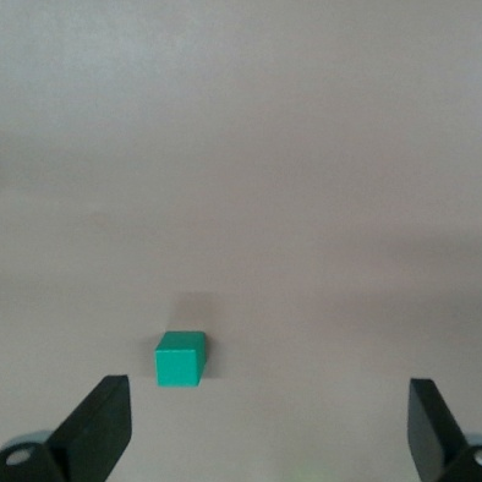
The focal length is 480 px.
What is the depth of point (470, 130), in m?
0.559
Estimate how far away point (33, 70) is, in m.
0.530
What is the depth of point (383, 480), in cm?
66.1
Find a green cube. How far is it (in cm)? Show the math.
Position in the image: (179, 352)
Edge pixels: (181, 332), (181, 385)
Size in pixels = 385 - 332 = 53 px
Physical size: about 6.5 cm
Distance from the camera = focal length * physical size / size in pixels = 480 * 6.5 / 53 = 58.9 cm
